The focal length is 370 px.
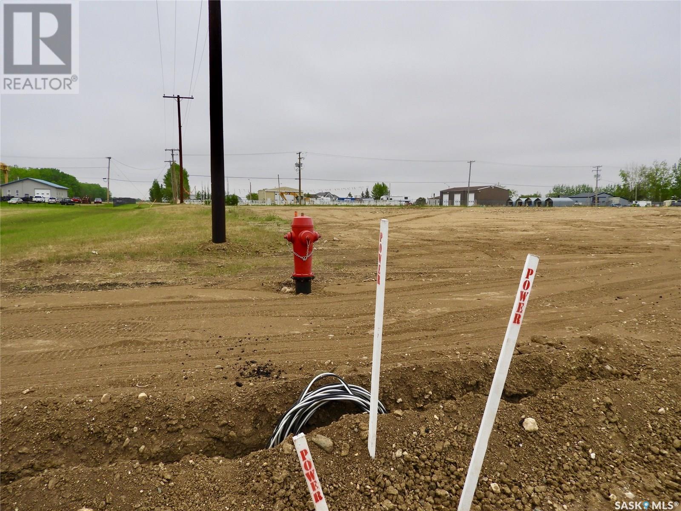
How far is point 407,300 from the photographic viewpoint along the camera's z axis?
590 centimetres

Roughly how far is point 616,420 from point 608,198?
84348 millimetres

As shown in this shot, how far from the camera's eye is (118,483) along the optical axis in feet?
7.38

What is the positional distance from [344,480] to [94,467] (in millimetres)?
1675

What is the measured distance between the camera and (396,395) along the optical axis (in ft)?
10.6

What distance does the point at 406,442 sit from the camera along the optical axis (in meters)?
2.46

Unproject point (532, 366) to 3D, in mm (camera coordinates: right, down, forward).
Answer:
(1826, 1058, 3547)

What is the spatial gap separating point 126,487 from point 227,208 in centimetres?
3928

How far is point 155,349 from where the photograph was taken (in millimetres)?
4031

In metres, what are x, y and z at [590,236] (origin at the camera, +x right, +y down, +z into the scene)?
(8.99, -0.66, 13.40)

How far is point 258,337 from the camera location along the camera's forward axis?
4.40 metres

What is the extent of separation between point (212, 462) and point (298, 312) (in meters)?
2.89

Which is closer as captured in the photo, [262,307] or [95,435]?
[95,435]

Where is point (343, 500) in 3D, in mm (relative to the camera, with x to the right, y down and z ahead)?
(16, 1386, 2115)

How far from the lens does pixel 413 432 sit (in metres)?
2.55

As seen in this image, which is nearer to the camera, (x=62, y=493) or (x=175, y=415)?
(x=62, y=493)

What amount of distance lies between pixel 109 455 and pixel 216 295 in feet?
11.6

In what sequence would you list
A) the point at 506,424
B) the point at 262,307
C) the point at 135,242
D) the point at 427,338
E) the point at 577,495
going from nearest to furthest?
the point at 577,495
the point at 506,424
the point at 427,338
the point at 262,307
the point at 135,242

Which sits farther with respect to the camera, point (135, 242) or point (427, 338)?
point (135, 242)

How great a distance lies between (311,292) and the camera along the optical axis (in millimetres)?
6379

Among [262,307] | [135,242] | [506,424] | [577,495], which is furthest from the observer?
[135,242]

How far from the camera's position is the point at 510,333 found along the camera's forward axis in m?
1.74

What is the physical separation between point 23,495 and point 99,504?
0.49 m
